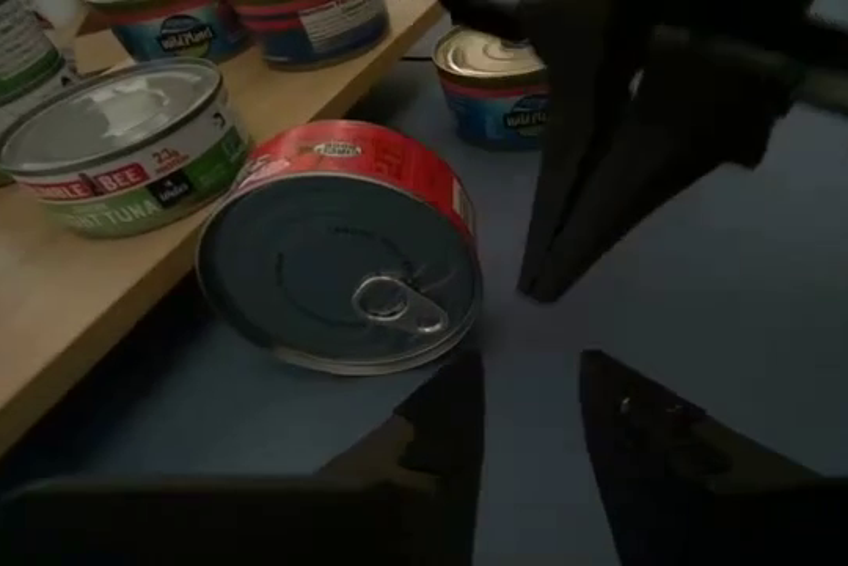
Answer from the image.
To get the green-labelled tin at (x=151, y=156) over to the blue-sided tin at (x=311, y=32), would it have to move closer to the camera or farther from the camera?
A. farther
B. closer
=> A
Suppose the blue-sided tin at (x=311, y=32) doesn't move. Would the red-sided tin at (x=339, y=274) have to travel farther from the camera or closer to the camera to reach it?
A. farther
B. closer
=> A
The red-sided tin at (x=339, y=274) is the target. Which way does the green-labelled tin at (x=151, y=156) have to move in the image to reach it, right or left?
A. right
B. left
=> A
